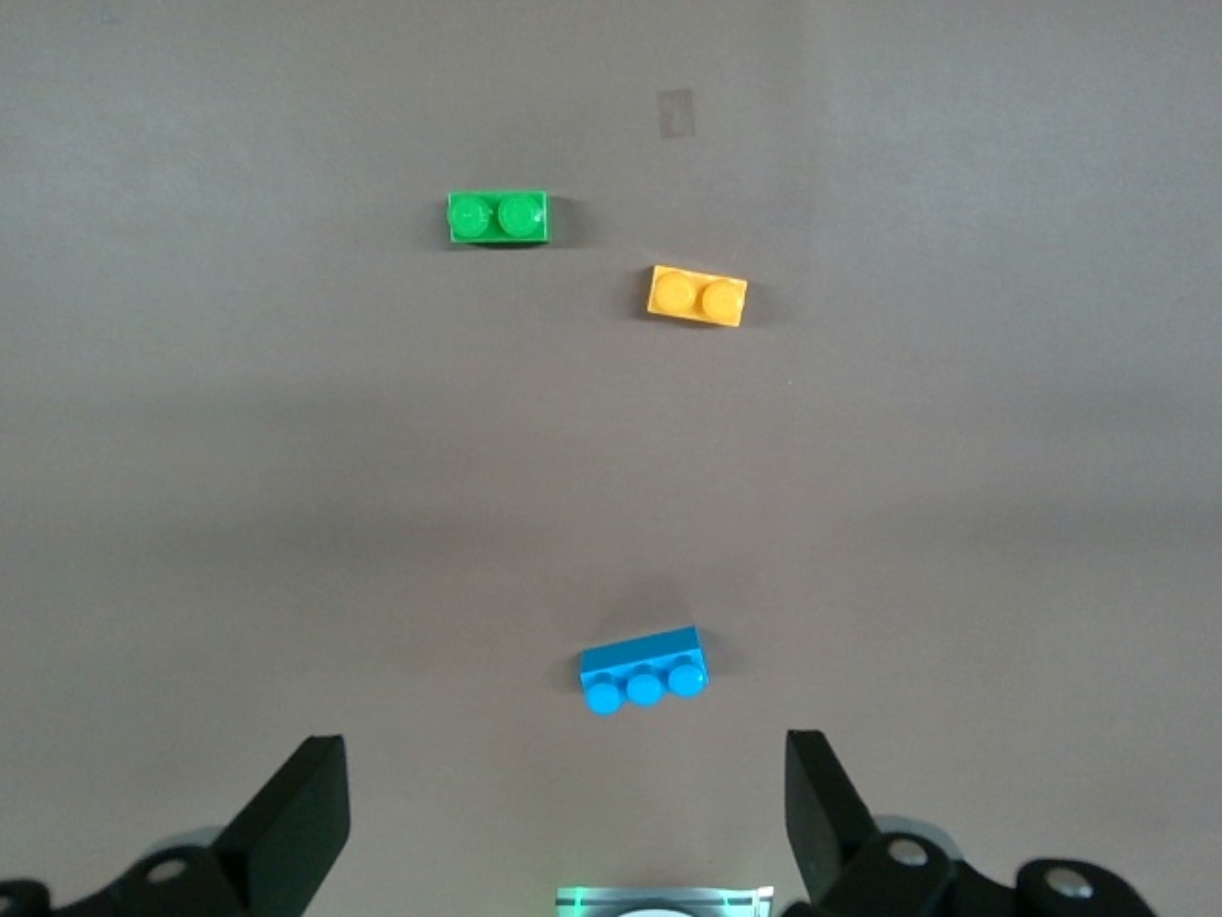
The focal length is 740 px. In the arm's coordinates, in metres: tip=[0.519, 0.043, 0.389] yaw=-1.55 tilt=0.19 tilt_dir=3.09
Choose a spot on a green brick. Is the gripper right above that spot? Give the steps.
Green brick: at (485, 218)
Where the gripper would land: (608, 404)
Error right in the image ≈ -0.072 m
Error up in the image ≈ 0.130 m
Image right, in the arm's axes = (cos(yaw), sin(yaw)) = (cos(-1.55), sin(-1.55)) = (0.021, -1.000)
Image up, in the arm's axes = (-sin(yaw), cos(yaw)) = (1.000, 0.021)
Move = error right × image right + error up × image up = -0.072 × (0.021, -1.000) + 0.130 × (1.000, 0.021) = (0.128, 0.075) m
Target = tip + move = (0.519, 0.043) + (0.128, 0.075) = (0.647, 0.118) m
Distance to move = √(0.128² + 0.075²) = 0.148 m
Lined up (within 0.02 m)? 0.148 ≥ 0.02, so no
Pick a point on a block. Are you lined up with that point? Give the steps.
Block: at (642, 669)
Where the gripper would land: (608, 404)
Error right in the image ≈ 0.022 m
Error up in the image ≈ -0.193 m
Image right, in the arm's axes = (cos(yaw), sin(yaw)) = (cos(-1.55), sin(-1.55)) = (0.021, -1.000)
Image up, in the arm's axes = (-sin(yaw), cos(yaw)) = (1.000, 0.021)
Move = error right × image right + error up × image up = 0.022 × (0.021, -1.000) + (-0.193) × (1.000, 0.021) = (-0.193, -0.026) m
Target = tip + move = (0.519, 0.043) + (-0.193, -0.026) = (0.326, 0.017) m
Distance to move = √((-0.193)² + (-0.026)²) = 0.195 m
Lined up (within 0.02 m)? 0.195 ≥ 0.02, so no
